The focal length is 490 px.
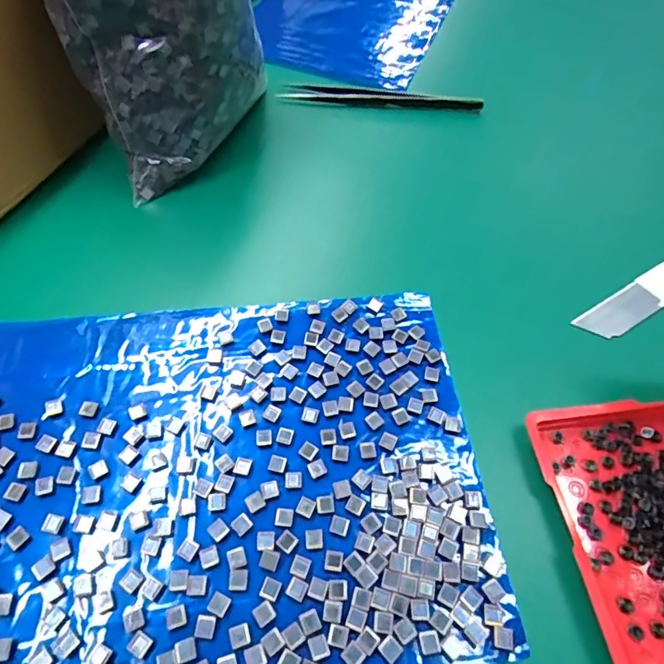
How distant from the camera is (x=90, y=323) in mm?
223

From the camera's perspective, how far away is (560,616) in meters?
0.168

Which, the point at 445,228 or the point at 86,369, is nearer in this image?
the point at 86,369

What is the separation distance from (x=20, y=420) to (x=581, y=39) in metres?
0.510

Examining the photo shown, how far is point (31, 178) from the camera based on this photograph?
259mm

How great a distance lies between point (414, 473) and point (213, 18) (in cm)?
22.4

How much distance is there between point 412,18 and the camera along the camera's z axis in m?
0.400

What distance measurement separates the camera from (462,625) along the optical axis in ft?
0.530

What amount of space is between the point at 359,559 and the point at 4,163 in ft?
0.823

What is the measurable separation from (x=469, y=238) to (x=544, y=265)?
14.3 cm

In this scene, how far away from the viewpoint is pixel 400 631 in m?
0.161

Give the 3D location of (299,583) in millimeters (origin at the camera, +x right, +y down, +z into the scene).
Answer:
(-11, 86, 168)

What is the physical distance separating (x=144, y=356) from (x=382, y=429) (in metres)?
0.109

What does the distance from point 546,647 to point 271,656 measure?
0.090 meters

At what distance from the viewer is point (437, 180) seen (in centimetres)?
52.3

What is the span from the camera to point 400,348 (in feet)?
0.729

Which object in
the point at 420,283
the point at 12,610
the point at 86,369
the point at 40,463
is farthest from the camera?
the point at 420,283

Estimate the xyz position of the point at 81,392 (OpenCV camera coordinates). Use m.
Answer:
(-0.106, 0.026, 0.207)

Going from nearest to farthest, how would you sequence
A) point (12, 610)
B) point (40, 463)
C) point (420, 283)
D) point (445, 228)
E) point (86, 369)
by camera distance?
1. point (12, 610)
2. point (40, 463)
3. point (86, 369)
4. point (445, 228)
5. point (420, 283)

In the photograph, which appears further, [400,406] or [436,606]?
[400,406]

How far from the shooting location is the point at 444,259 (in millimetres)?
630

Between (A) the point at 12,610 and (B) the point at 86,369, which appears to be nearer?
(A) the point at 12,610

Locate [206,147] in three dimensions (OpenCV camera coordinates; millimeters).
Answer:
(-69, -101, 270)
